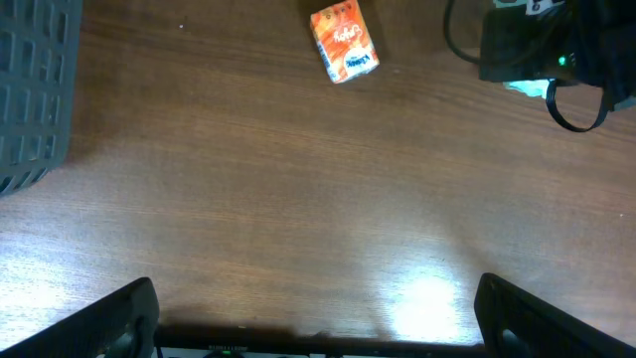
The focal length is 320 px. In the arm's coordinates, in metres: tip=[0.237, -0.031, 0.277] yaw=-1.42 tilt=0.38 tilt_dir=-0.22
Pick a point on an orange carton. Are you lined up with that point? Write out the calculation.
Orange carton: pixel (339, 28)
Spot straight below the gripper: (281, 183)
Error right in the image ≈ 0.059 m
Error up in the image ≈ 0.168 m
Image right, in the arm's axes = (cos(yaw), sin(yaw)) = (cos(-1.42), sin(-1.42)) = (0.150, -0.989)
Image up, in the arm's axes = (-sin(yaw), cos(yaw)) = (0.989, 0.150)
Move = error right · image right + error up · image up = 0.059 · (0.150, -0.989) + 0.168 · (0.989, 0.150) = (0.175, -0.033) m
Goal = tip + move = (0.237, -0.031) + (0.175, -0.033) = (0.412, -0.064) m
Length of the move = √(0.175² + (-0.033)²) = 0.178 m
Lined up (within 0.02 m)? 0.178 ≥ 0.02, so no
